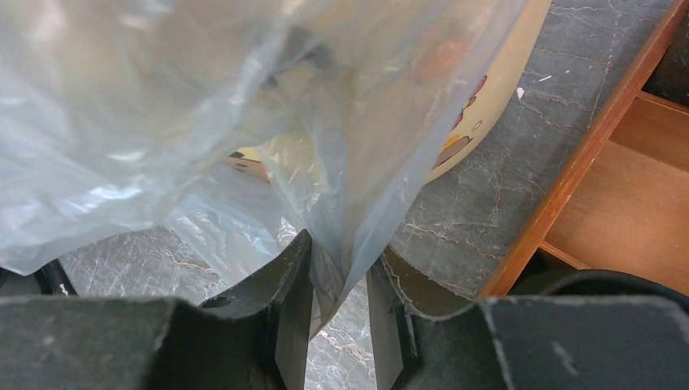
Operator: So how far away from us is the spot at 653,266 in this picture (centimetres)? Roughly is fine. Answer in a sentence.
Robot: In this image, the depth of the spot at 653,266 is roughly 18 cm.
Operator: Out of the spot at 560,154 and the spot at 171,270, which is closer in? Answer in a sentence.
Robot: Between the spot at 560,154 and the spot at 171,270, the lens is nearest to the spot at 560,154.
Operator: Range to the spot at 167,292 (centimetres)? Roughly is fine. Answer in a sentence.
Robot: The spot at 167,292 appears at a camera distance of 26 cm.
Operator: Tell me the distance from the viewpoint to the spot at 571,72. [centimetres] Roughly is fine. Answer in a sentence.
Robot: The depth of the spot at 571,72 is 22 cm.
